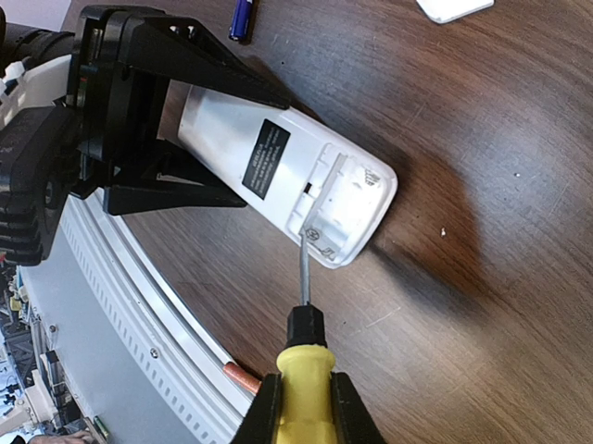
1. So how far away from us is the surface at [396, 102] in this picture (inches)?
5.3 inches
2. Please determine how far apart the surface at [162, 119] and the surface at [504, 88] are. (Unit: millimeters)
223 millimeters
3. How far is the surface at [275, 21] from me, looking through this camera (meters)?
0.161 meters
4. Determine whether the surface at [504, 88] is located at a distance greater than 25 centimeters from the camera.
no
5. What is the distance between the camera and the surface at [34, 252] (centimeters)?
6.8 centimeters
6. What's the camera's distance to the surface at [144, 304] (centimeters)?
25.4 centimeters
